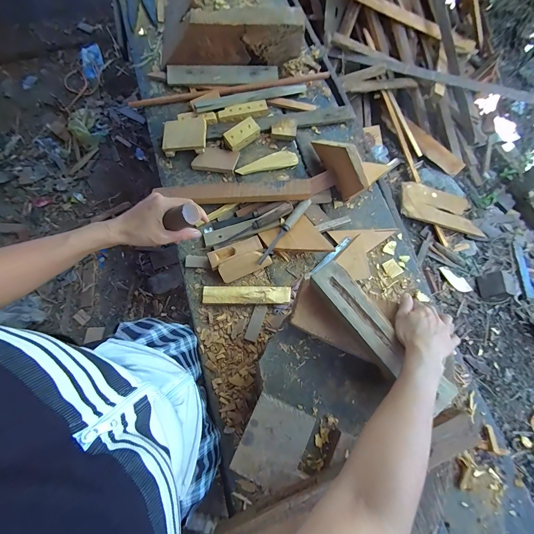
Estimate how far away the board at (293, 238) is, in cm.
76.4
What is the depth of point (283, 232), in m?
0.75
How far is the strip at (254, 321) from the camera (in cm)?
72.6
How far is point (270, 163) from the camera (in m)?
0.85
